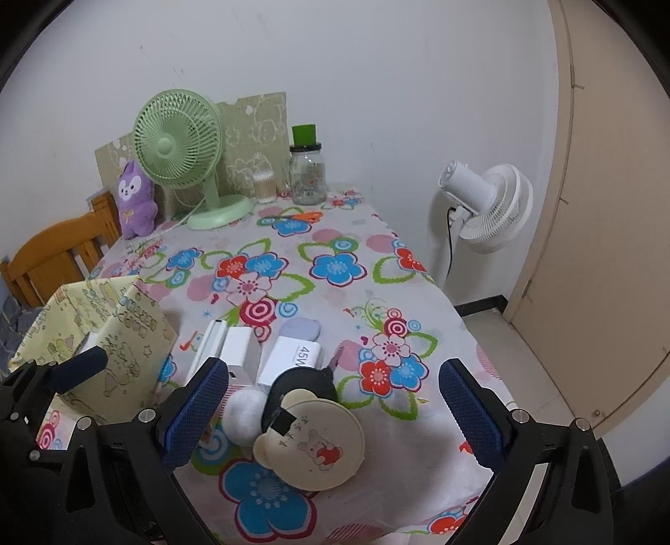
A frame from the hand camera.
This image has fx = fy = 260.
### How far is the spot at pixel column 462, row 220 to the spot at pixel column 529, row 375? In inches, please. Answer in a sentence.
The vector from the spot at pixel column 462, row 220 to the spot at pixel column 529, row 375 has a length of 34.4 inches.

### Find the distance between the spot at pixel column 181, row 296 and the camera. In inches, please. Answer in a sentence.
From the lens, the spot at pixel column 181, row 296 is about 13.3 inches away.

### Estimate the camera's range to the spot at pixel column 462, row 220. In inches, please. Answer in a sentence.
The spot at pixel column 462, row 220 lies at roughly 26.0 inches from the camera.

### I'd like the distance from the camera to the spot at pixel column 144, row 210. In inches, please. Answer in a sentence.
The distance from the camera to the spot at pixel column 144, row 210 is 20.2 inches.

